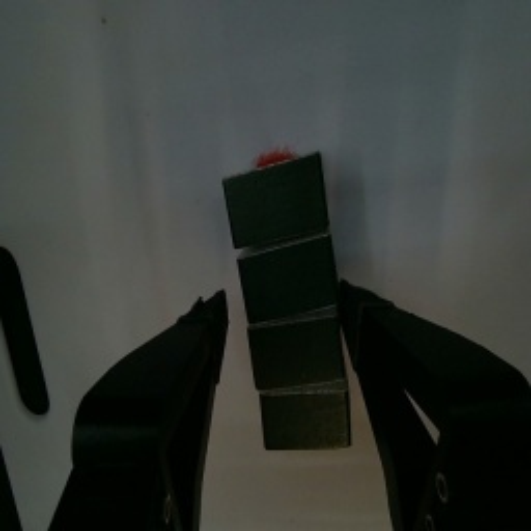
Guess the length of the sushi roll @ [283, 229]. (in centimetres) 3.6
Tell me the distance from the viewpoint to the sushi roll @ [283, 229]. (in centimetres) 11.9
